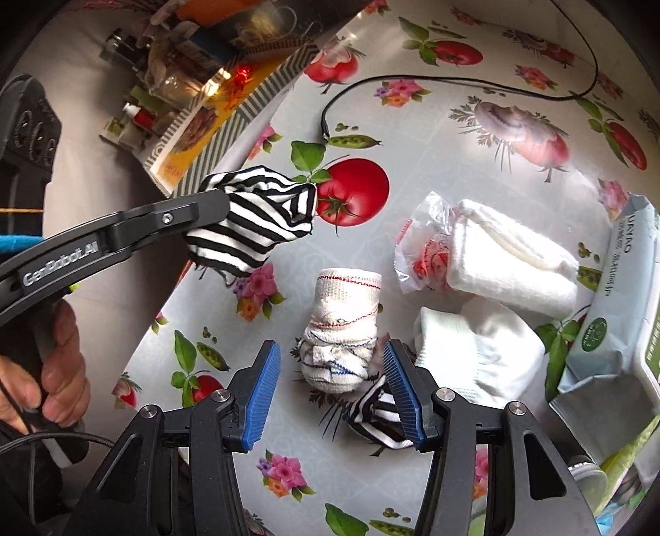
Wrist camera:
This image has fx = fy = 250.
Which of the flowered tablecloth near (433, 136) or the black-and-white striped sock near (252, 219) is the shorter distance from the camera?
Pretty sure it's the black-and-white striped sock.
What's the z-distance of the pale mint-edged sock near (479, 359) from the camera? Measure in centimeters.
Maybe 11.7 cm.
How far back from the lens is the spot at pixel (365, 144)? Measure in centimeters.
Maybe 20.8 cm.
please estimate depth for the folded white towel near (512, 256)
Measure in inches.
Roughly 4.2 in from the viewpoint.
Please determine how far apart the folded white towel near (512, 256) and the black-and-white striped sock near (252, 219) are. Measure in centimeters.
I get 14.5 cm.
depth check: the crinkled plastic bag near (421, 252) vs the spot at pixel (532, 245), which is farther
I think the crinkled plastic bag near (421, 252).
